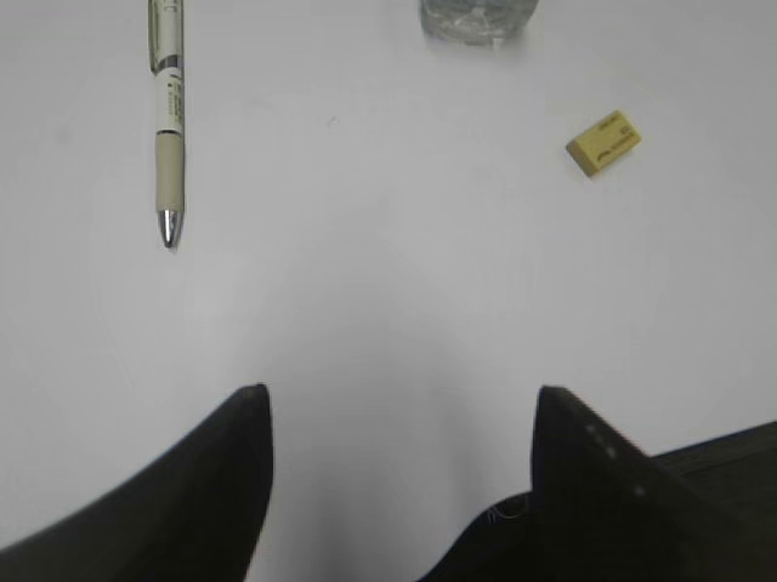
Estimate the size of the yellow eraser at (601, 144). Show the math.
Real span ≈ 3.4 cm
Edge pixels: (577, 161), (631, 124)
Apparent span = √((631 - 577)² + (161 - 124)²) = 65 px
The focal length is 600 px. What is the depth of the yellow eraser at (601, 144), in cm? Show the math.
Distance from the camera = focal length · real span / apparent span = 600 · 3.4 / 65 = 31.4 cm
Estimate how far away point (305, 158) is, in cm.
29.6
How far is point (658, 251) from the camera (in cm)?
31.6
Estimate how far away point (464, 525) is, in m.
0.27
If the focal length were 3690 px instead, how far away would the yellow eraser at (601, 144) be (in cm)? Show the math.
Distance from the camera = focal length · real span / apparent span = 3690 · 3.4 / 65 = 193.0 cm
